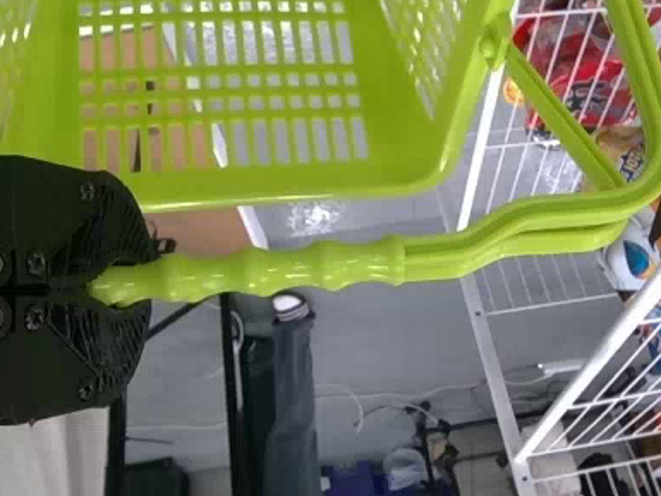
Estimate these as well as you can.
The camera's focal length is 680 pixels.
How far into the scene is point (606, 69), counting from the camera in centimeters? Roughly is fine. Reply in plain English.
The distance between the lens and point (606, 69) is 68 cm.
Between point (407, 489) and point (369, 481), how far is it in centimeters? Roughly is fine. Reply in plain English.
distance from point (369, 481) to point (407, 489) is roughly 31 cm
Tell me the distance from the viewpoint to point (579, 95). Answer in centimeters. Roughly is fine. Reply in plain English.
The z-distance from the camera to point (579, 95) is 69 cm.
